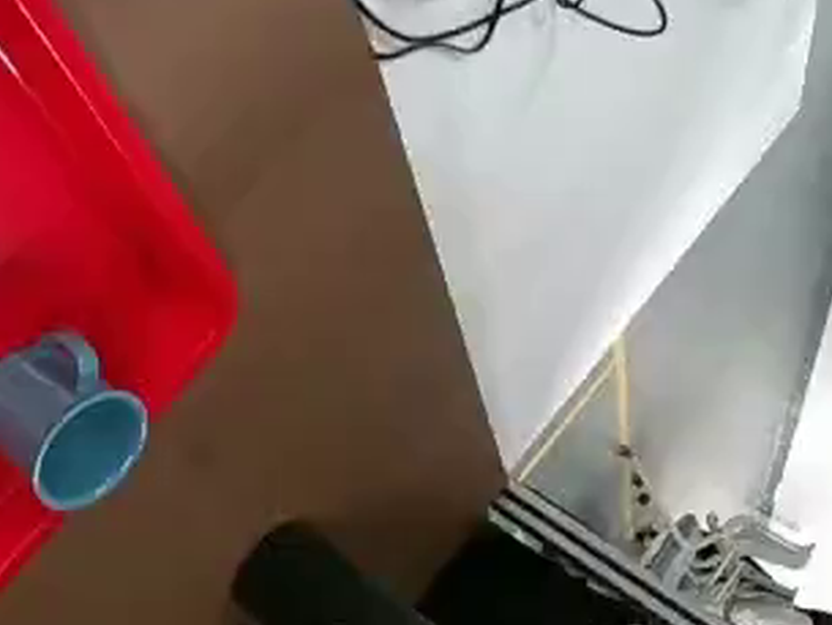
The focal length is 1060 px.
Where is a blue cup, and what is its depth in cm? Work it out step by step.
Position in the image: (72, 429)
Endpoints: (4, 358), (118, 479)
Apparent size = √((118 − 4)² + (479 − 358)²) = 166 px
Physical size ≈ 9.1 cm
Distance from the camera = focal length × physical size ÷ apparent size = 1060 × 9.1 ÷ 166 = 58.1 cm
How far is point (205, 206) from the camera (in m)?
0.656
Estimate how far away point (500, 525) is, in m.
1.337
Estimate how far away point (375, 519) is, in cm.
109.8
